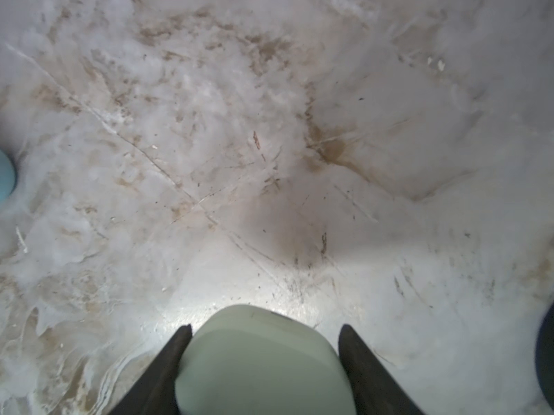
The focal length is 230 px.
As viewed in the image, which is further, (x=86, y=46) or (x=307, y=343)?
(x=86, y=46)

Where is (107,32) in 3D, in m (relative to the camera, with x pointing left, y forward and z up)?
(0.099, 0.130, 0.096)

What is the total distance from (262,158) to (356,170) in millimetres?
53

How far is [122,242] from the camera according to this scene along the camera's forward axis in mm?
148

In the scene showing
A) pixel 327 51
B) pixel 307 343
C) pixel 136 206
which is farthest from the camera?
pixel 136 206

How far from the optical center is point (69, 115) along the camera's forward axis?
0.456 feet

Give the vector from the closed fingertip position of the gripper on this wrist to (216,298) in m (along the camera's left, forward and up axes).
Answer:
(0.033, 0.054, -0.005)

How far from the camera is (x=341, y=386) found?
7.2 cm

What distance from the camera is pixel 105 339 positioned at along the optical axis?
0.160 metres

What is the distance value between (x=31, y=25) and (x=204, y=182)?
0.452 ft

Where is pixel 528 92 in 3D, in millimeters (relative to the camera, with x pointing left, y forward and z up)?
(-122, 118, 52)

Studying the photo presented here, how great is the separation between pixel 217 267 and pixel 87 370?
0.429 feet

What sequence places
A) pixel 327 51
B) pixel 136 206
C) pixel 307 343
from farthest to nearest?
pixel 136 206 → pixel 327 51 → pixel 307 343

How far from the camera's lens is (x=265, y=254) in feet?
0.462

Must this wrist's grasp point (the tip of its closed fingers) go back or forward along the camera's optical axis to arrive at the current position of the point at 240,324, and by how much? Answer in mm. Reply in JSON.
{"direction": "back", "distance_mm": 18}

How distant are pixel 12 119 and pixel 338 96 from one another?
205 mm

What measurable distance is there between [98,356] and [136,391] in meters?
0.146

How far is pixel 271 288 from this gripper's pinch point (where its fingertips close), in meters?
0.049

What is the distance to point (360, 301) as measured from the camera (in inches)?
5.49

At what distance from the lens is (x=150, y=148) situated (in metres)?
0.138

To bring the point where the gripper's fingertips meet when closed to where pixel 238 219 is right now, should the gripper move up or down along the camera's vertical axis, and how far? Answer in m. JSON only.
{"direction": "up", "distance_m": 0.043}

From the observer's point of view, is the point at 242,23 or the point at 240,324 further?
the point at 242,23

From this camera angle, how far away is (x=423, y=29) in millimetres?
117

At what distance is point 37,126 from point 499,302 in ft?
0.961

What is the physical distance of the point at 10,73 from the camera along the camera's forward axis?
13.8cm

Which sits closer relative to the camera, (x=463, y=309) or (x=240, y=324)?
(x=240, y=324)

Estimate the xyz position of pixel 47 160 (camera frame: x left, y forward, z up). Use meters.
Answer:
(0.151, 0.145, 0.029)
